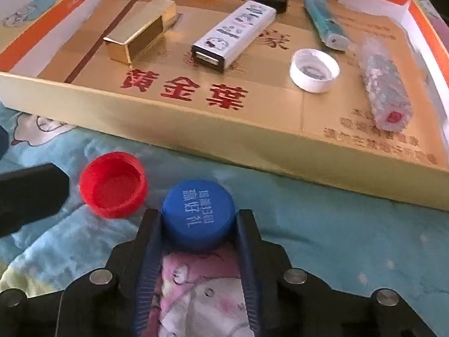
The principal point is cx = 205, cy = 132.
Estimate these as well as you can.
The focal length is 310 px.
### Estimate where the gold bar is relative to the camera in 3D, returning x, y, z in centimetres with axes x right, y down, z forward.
-3.7, -7.9, 19.5

